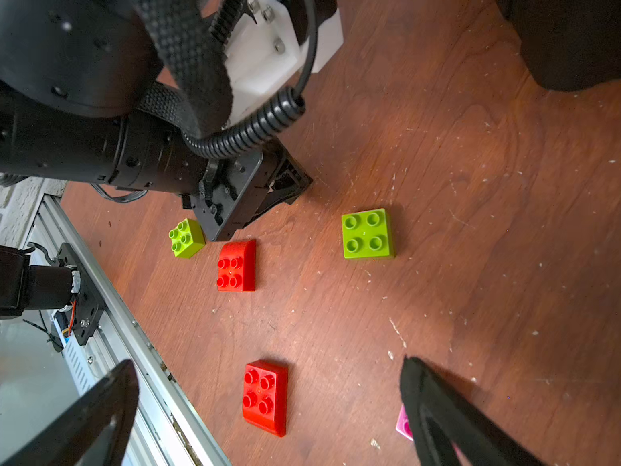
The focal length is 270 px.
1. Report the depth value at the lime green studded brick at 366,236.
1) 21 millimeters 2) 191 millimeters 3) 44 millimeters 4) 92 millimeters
2)
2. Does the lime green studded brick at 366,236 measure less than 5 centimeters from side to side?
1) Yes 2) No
1)
